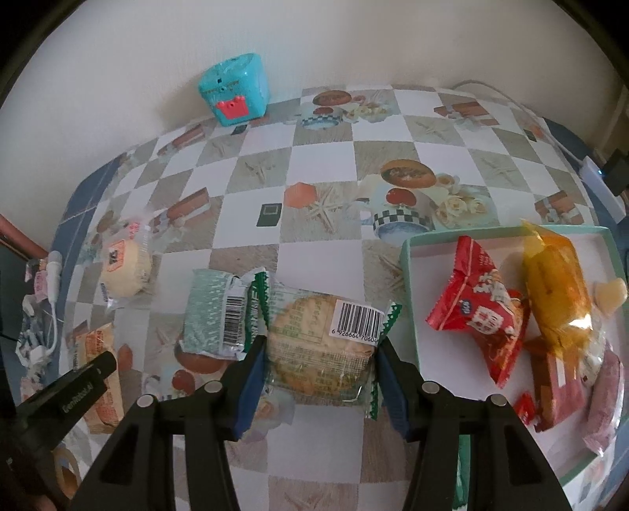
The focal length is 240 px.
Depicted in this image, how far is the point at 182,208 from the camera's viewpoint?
23.5 centimetres

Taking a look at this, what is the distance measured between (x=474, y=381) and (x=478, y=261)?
0.276 ft

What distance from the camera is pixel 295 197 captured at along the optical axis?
0.212m

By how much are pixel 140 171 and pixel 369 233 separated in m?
0.383

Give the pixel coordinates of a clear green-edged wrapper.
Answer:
[320, 346]

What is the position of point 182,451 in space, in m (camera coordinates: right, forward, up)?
(-0.117, 0.143, -0.150)

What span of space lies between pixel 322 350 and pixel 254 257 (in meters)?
0.119

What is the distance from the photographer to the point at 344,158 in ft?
0.727

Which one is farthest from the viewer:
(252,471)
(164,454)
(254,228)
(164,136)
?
(164,136)

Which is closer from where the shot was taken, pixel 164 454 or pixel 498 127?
pixel 164 454

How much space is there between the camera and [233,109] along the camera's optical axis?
0.835 feet

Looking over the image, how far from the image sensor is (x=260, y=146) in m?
0.251

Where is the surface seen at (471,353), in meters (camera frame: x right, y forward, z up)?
(0.108, 0.141, -0.054)

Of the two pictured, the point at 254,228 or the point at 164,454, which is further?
the point at 254,228

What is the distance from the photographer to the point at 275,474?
13.2 centimetres

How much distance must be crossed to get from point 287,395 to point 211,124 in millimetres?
381

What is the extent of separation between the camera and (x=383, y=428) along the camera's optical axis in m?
0.136

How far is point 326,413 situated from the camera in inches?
5.74
